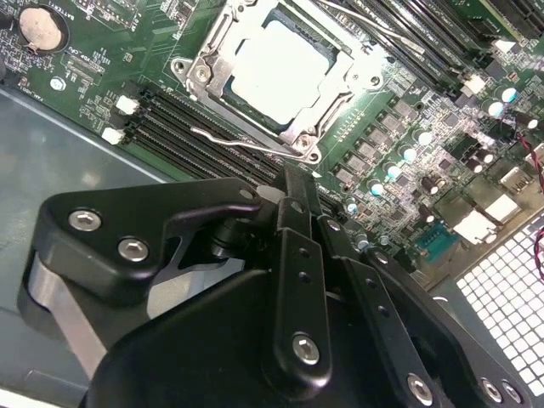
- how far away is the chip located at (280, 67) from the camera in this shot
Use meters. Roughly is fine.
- 0.18 meters
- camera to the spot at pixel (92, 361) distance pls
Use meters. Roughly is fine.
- 0.06 meters
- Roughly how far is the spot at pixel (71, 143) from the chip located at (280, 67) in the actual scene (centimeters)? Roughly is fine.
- 13 centimeters
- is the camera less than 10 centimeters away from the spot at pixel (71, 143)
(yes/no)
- no
